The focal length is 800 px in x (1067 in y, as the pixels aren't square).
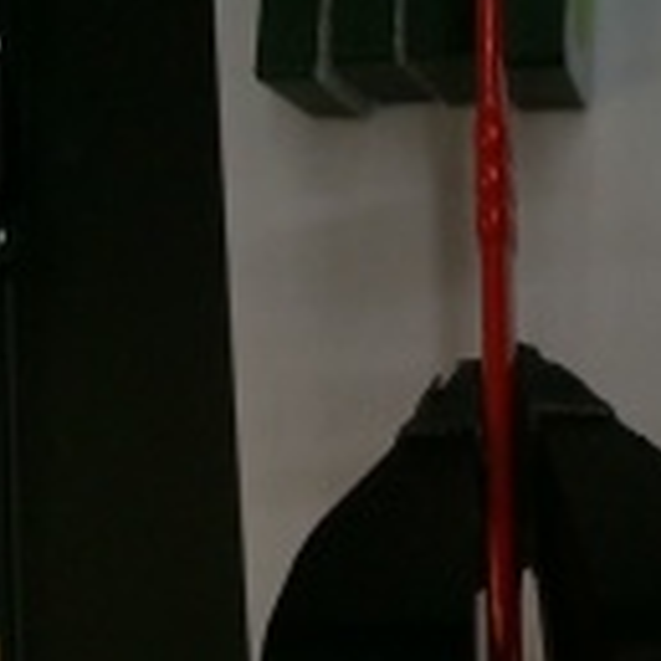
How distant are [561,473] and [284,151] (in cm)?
16.9

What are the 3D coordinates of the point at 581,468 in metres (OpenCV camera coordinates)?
(0.031, 0.013, 0.097)

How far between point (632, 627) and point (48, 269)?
0.837ft

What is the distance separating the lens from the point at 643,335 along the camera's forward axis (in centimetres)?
20.3

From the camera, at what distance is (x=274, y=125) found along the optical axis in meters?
0.252

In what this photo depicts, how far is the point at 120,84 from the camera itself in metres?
0.279

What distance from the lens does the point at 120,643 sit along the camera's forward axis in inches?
10.86

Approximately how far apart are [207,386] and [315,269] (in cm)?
4.7

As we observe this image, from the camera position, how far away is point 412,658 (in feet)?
0.239

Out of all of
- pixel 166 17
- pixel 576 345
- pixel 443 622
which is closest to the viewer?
pixel 443 622

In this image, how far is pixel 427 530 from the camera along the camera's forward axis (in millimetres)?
90

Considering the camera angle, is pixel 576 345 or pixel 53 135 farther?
pixel 53 135

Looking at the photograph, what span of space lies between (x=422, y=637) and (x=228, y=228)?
0.195 meters

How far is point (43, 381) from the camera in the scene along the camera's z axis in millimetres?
292

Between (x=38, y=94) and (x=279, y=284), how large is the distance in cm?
10.9

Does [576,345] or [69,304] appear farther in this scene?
[69,304]

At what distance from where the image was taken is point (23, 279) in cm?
29.6

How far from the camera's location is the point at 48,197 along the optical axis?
0.957 feet

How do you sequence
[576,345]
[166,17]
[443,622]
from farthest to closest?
[166,17] → [576,345] → [443,622]

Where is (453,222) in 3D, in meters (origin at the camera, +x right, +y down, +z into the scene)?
(0.035, -0.023, 0.226)

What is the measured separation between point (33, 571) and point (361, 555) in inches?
9.25

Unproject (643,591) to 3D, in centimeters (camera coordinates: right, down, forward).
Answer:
(3.0, 1.9, 7.4)
